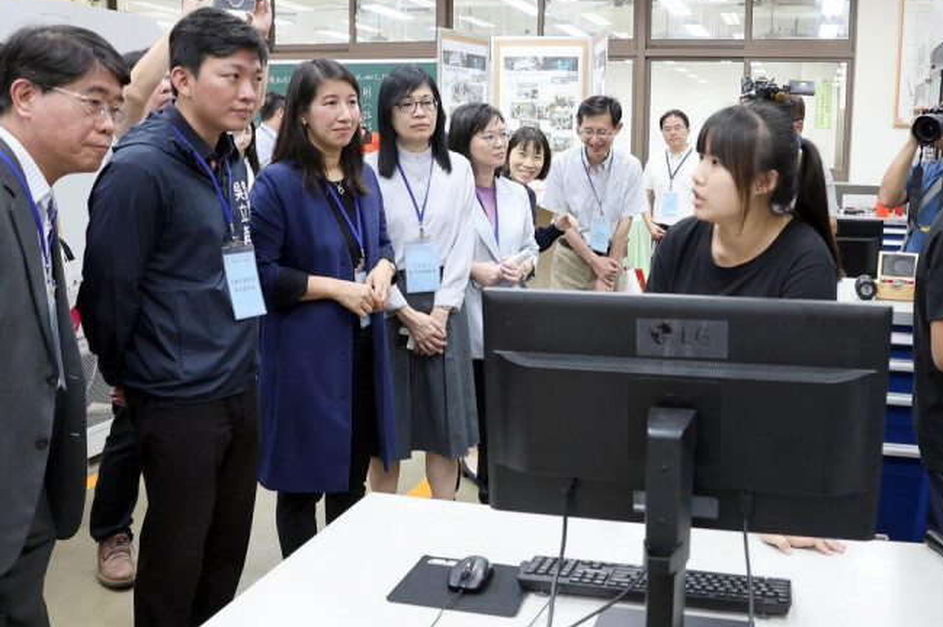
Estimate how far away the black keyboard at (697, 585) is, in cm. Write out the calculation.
Edge pixels: (516, 573), (791, 599)
Actual size: about 40.4 cm
Size in pixels = sqrt((791 - 516)^2 + (599 - 573)^2) = 276 px
Focal length: about 880 px
Depth = focal length * actual size / size in pixels = 880 * 40.4 / 276 = 128.8 cm
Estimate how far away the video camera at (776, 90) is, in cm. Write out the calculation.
Edge pixels: (740, 88), (815, 91)
Actual size: about 23.6 cm
Size in pixels = sqrt((815 - 740)^2 + (91 - 88)^2) = 75 px
Depth = focal length * actual size / size in pixels = 880 * 23.6 / 75 = 276.9 cm
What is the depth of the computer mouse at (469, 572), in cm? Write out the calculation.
Edge pixels: (449, 574), (492, 574)
Actual size: about 6.4 cm
Size in pixels = 492 - 449 = 43 px
Depth = focal length * actual size / size in pixels = 880 * 6.4 / 43 = 131.0 cm
